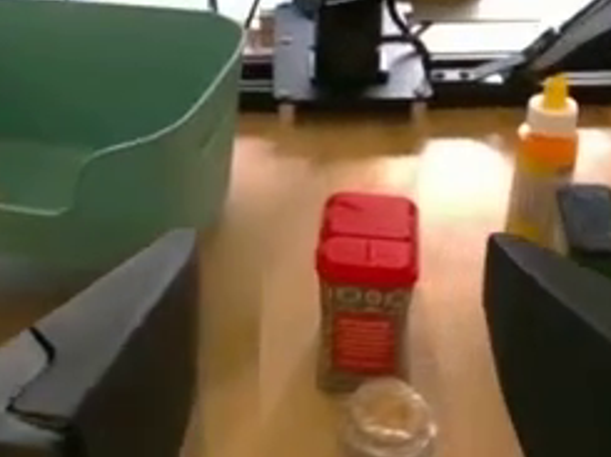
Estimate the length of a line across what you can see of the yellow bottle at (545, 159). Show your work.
Real size ≈ 3.5 cm
Endpoints: (514, 155), (576, 164)
Size in the image = √((576 - 514)² + (164 - 155)²) = 63 px
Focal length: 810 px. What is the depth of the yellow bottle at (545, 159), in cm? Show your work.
Distance from the camera = focal length × real size / size in the image = 810 × 3.5 / 63 = 45.0 cm
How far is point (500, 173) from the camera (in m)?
0.58
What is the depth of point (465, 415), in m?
0.39
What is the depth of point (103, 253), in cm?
43.6
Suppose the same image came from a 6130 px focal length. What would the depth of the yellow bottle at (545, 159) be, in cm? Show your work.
Distance from the camera = focal length × real size / size in the image = 6130 × 3.5 / 63 = 340.6 cm
